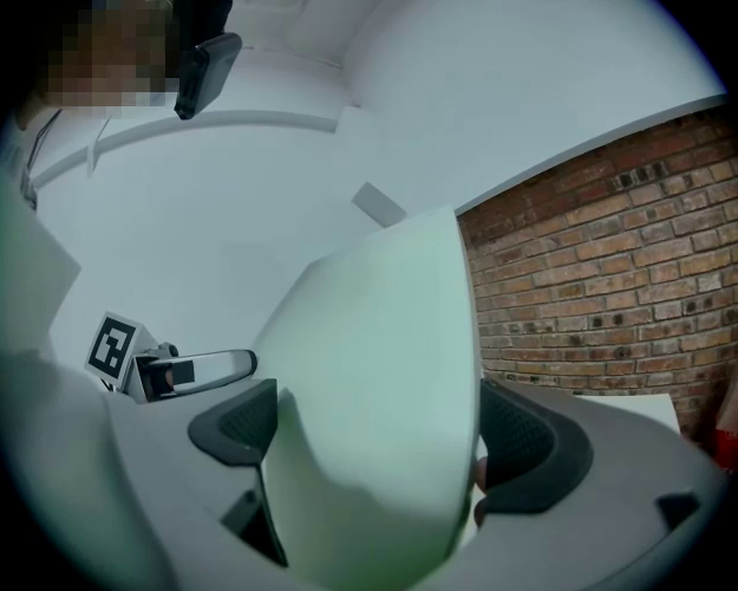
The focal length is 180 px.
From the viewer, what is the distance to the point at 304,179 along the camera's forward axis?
714 mm

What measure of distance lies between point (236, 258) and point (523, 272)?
1.079 meters

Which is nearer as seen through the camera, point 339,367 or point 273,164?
point 339,367

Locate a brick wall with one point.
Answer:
(605, 255)

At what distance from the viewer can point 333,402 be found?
0.244 ft

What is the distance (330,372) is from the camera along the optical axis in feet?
0.285

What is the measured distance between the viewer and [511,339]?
2.163 feet

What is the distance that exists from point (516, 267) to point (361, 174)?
0.868 meters

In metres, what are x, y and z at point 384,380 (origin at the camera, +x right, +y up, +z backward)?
(0.006, -0.035, -0.069)

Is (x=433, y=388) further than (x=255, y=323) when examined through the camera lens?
No

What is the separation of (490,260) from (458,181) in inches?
14.12

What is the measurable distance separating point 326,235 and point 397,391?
2.427 feet

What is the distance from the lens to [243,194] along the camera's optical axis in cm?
58.0

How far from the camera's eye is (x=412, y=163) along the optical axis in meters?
0.709

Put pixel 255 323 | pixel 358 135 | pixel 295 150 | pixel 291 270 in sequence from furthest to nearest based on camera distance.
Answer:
pixel 358 135, pixel 295 150, pixel 291 270, pixel 255 323

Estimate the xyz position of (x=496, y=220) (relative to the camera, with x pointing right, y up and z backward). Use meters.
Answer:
(0.533, 0.315, -0.628)

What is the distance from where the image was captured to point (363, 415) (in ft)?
0.208

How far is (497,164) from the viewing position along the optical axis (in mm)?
441
